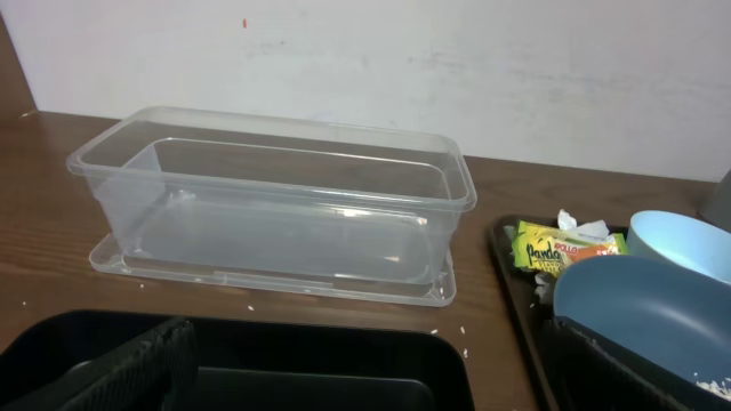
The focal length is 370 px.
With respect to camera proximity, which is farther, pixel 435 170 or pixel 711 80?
pixel 711 80

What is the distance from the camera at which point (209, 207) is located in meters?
0.296

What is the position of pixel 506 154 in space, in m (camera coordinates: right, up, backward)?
(0.232, 0.087, -0.618)

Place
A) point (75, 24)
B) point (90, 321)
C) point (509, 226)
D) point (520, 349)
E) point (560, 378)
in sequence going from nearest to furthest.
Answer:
point (560, 378), point (90, 321), point (520, 349), point (509, 226), point (75, 24)

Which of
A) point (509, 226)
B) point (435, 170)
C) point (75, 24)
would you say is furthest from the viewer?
point (75, 24)

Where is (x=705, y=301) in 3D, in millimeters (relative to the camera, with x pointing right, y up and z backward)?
(287, -81, -312)

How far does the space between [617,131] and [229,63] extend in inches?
24.31

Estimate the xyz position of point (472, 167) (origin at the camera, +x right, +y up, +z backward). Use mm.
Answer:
(165, 62, -584)

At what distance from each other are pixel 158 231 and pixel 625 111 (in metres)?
0.660

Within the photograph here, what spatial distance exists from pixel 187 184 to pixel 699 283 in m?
0.430

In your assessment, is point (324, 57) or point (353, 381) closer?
point (353, 381)

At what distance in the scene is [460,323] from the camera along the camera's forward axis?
314 mm

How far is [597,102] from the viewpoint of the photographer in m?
0.568

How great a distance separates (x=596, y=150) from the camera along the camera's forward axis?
609mm

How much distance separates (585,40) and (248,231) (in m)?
0.528

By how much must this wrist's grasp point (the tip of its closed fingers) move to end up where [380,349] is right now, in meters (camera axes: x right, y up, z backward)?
(0.010, -0.062, -0.152)

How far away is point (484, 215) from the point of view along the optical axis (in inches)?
18.39

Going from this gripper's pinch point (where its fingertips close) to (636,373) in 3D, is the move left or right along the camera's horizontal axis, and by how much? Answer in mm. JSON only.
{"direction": "right", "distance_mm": 48}

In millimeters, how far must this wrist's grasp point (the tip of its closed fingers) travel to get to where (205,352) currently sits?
201

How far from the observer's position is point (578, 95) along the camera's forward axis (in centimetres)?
56.3

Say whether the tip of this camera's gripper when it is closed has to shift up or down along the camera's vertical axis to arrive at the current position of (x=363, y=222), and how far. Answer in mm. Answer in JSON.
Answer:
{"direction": "up", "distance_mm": 21}

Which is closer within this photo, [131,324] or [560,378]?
[560,378]

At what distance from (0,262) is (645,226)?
634 mm

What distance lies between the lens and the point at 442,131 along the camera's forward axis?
599 mm

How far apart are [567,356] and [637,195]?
0.606 metres

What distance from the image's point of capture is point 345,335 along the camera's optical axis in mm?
241

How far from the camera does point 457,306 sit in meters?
0.330
